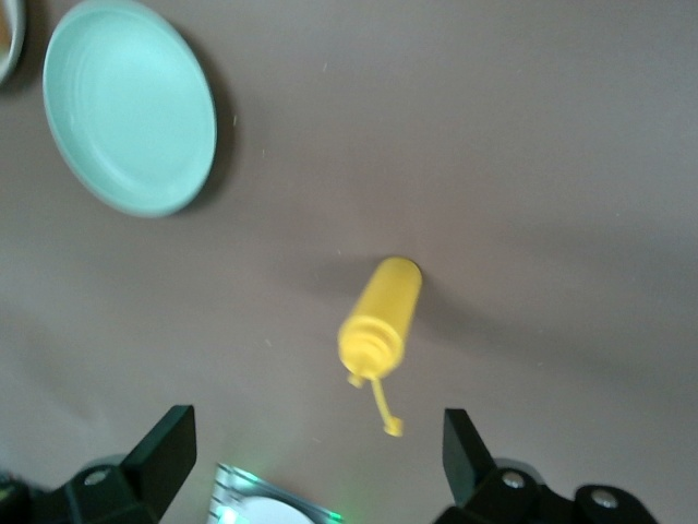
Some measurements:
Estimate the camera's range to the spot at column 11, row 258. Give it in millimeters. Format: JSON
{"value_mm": 588}
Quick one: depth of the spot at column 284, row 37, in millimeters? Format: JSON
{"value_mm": 380}
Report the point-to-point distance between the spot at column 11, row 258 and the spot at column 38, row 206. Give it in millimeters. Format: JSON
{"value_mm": 111}
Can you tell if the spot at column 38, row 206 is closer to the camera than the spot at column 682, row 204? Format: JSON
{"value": false}
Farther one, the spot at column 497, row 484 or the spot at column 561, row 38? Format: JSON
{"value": "spot at column 561, row 38"}
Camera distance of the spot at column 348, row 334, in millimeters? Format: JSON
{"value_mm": 304}
